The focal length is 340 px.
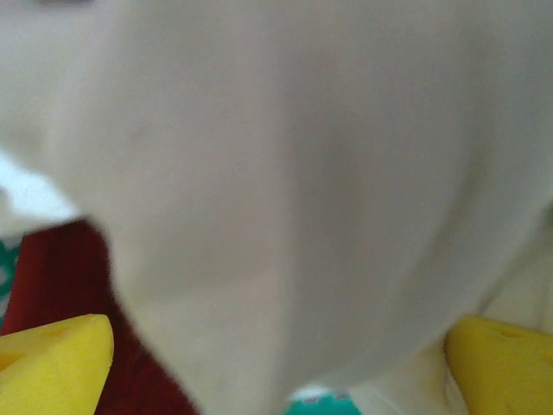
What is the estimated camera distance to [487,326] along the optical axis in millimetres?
82

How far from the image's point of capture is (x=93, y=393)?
0.282 feet

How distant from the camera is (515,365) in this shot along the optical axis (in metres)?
0.069

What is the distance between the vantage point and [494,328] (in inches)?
3.18

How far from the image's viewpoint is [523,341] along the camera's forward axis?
0.074m

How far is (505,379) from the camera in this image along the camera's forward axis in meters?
0.072

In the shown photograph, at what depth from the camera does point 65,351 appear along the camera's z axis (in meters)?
0.075

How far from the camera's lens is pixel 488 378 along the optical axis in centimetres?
7.7
